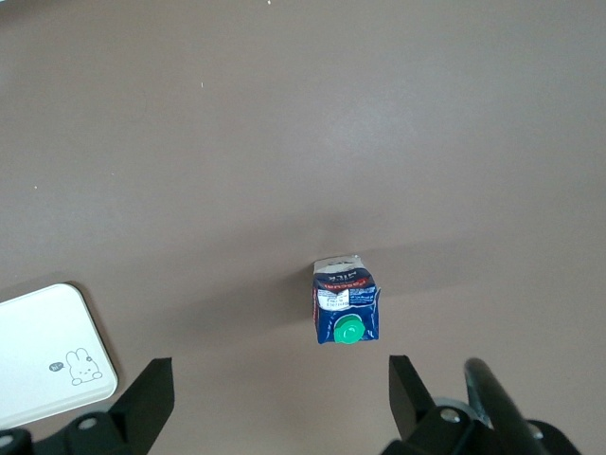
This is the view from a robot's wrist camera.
Determine the distance from point [365, 313] to point [154, 437]. Measure in inches. Round it. Reply in plain English. The actual distance between point [365, 313] and point [154, 437] is close to 12 in.
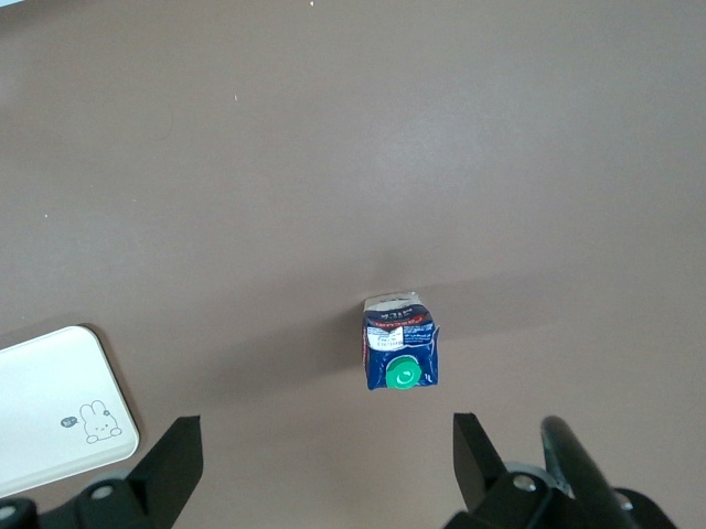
Determine the distance from point [161, 470] to point [82, 293]. Measure in inches. Round it. Reply in plain English. The actual distance between point [161, 470] and point [82, 293] is close to 24 in.
